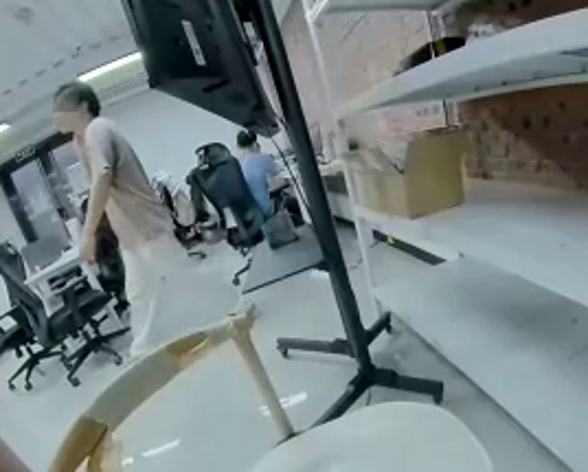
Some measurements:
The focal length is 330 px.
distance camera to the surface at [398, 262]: 215 cm
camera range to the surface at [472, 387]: 95 cm
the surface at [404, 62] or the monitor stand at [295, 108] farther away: the surface at [404, 62]
